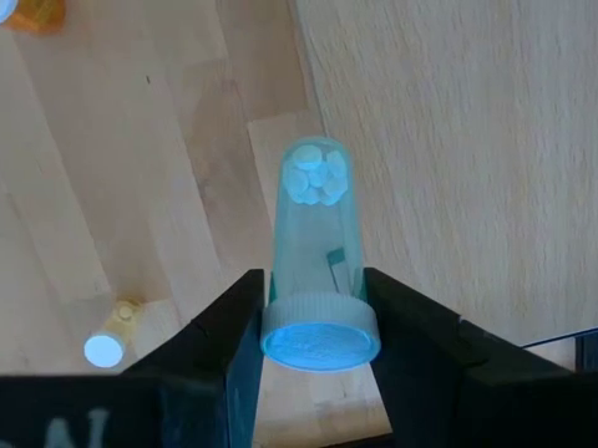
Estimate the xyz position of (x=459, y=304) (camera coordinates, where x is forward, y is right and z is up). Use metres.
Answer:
(0.186, 0.071, -0.036)

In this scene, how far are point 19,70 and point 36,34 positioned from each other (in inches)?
1.11

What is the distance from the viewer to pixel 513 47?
154 mm

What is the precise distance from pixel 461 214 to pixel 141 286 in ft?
0.839

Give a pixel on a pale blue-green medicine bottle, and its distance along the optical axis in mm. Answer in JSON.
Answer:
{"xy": [313, 237], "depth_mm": 98}

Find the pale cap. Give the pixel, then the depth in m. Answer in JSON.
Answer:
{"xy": [319, 345], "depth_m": 0.087}

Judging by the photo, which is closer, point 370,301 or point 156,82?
point 370,301

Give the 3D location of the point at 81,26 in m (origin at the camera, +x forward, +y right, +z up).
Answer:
(0.264, -0.149, 0.135)

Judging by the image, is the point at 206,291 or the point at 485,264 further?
the point at 206,291

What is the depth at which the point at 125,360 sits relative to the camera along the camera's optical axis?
1.094 ft

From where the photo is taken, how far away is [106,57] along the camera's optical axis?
27.2 centimetres

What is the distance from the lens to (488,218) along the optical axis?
0.174 m

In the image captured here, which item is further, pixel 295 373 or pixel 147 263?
pixel 295 373

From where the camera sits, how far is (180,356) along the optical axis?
61 millimetres

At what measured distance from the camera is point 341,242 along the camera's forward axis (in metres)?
0.099

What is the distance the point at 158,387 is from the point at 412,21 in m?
0.153

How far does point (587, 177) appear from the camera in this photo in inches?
6.77

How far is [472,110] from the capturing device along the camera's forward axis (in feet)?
0.524

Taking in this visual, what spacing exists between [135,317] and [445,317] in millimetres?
300
